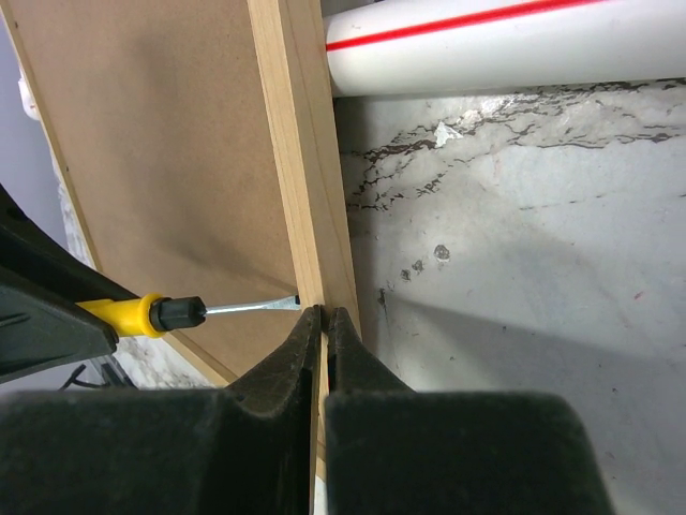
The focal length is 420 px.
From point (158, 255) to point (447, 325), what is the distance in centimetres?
21.8

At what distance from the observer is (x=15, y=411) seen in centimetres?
3.5

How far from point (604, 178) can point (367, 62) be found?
6.9 cm

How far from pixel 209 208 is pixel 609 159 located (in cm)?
17.2

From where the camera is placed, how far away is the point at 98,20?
23.7 cm

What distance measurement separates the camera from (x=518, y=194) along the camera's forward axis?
0.385 ft

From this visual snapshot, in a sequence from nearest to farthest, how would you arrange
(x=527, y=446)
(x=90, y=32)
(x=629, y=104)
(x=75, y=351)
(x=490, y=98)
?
(x=527, y=446), (x=629, y=104), (x=490, y=98), (x=75, y=351), (x=90, y=32)

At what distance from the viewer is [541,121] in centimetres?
10.9

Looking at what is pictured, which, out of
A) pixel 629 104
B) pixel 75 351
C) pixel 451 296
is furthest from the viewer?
pixel 75 351

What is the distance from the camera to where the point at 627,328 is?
0.103m

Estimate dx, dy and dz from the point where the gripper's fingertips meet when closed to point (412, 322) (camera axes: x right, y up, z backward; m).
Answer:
(0.030, -0.003, -0.007)

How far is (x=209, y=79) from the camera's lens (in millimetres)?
175

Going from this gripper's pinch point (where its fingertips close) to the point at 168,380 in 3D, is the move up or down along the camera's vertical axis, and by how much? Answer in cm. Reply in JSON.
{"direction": "down", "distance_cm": 9.7}

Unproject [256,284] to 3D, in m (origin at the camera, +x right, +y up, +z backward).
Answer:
(-0.042, -0.011, -0.198)

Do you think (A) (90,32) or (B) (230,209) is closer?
(B) (230,209)

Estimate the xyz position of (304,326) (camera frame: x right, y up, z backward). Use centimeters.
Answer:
(-1.2, -1.9, -12.1)

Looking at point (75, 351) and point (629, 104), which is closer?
point (629, 104)

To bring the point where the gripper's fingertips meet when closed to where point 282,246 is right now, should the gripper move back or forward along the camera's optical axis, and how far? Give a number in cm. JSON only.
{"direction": "forward", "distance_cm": 2.5}

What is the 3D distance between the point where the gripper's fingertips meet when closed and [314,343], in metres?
0.039

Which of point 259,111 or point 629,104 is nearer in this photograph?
point 629,104

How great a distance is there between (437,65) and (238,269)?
0.456 feet

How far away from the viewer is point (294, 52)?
11.9 centimetres

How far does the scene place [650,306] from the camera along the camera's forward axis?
0.099 m

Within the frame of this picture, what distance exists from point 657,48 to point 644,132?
24 millimetres

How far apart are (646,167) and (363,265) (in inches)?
3.94

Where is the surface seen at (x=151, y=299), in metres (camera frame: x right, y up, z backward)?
(-0.081, -0.016, -0.173)

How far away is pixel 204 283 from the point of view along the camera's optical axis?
0.242 metres
